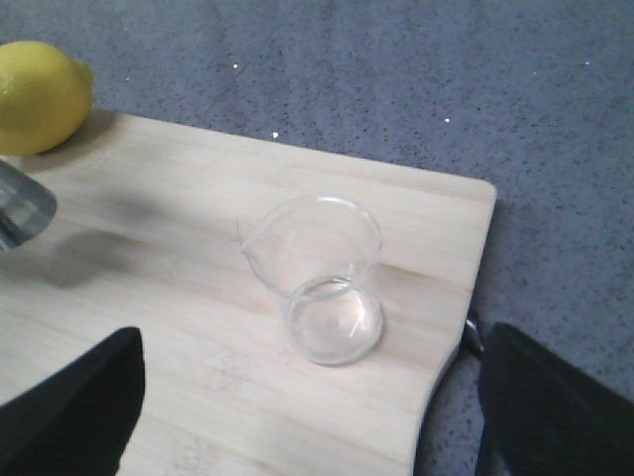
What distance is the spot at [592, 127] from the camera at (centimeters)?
30.9
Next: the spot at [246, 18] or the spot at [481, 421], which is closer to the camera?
spot at [481, 421]
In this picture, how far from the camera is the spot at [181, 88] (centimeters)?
39.7
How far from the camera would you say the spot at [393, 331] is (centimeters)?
21.5
